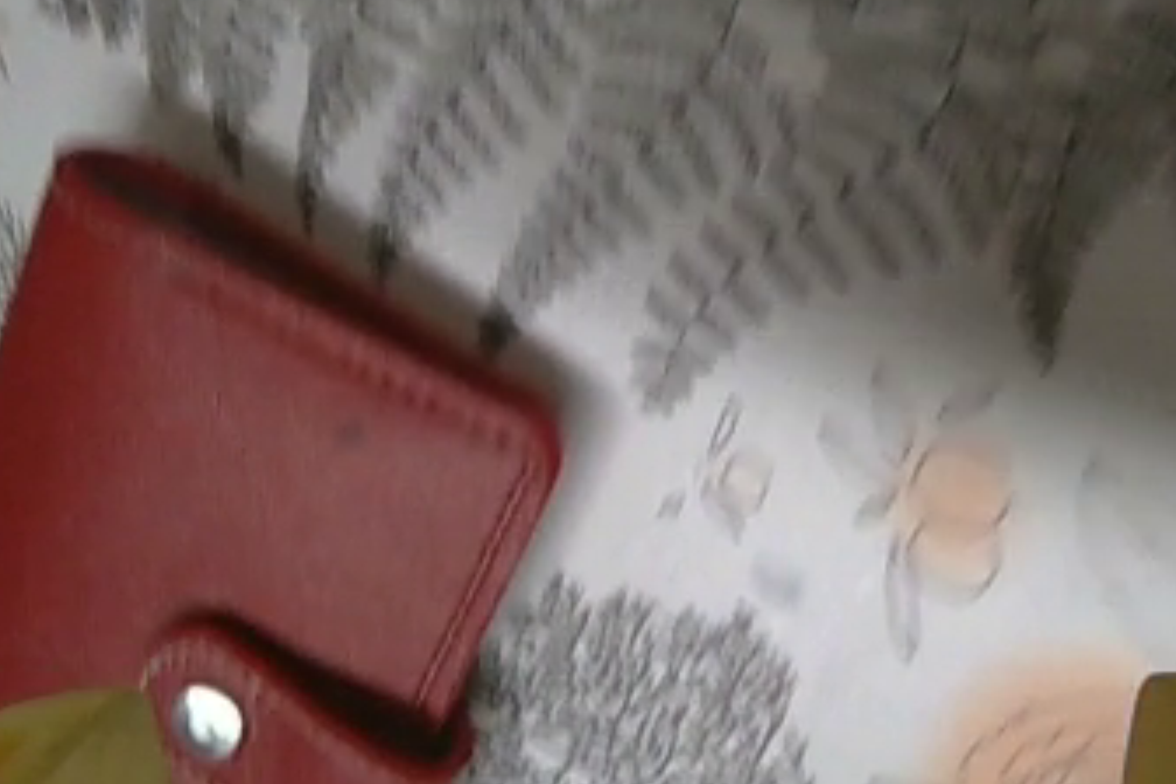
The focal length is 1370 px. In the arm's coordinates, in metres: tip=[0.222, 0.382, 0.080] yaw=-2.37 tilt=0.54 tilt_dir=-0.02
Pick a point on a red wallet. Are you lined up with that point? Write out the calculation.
Red wallet: pixel (243, 502)
Going straight down, the gripper lands at: (866, 502)
Error right in the picture ≈ -0.073 m
Error up in the picture ≈ -0.002 m
Picture right, in the arm's axes = (cos(yaw), sin(yaw)) = (cos(-2.37), sin(-2.37)) = (-0.717, -0.697)
Picture up, in the arm's axes = (-sin(yaw), cos(yaw)) = (0.697, -0.717)
Move = error right × picture right + error up × picture up = -0.073 × (-0.717, -0.697) + (-0.002) × (0.697, -0.717) = (0.051, 0.052) m
Goal = tip + move = (0.222, 0.382) + (0.051, 0.052) = (0.273, 0.434) m
Length of the move = √(0.051² + 0.052²) = 0.073 m
Lined up (within 0.02 m)? 0.073 ≥ 0.02, so no
